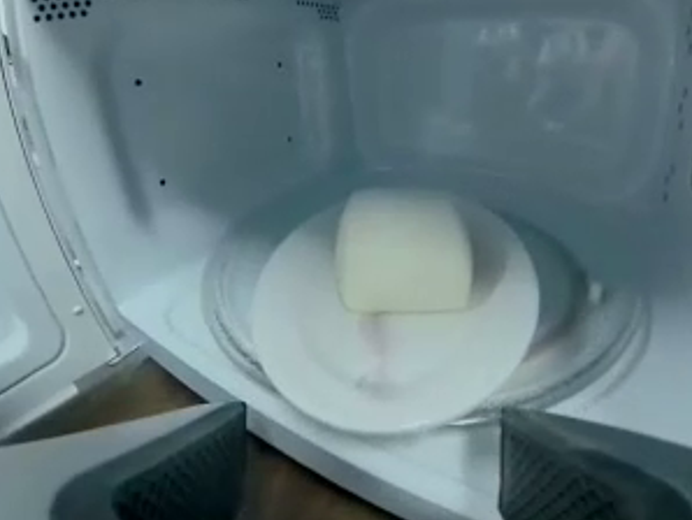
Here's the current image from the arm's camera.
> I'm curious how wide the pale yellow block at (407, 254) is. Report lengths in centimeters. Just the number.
5.8
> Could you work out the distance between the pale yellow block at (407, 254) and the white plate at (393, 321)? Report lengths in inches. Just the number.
1.2
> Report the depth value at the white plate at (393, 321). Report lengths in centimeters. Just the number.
14.7
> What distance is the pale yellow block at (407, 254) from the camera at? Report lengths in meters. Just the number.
0.145
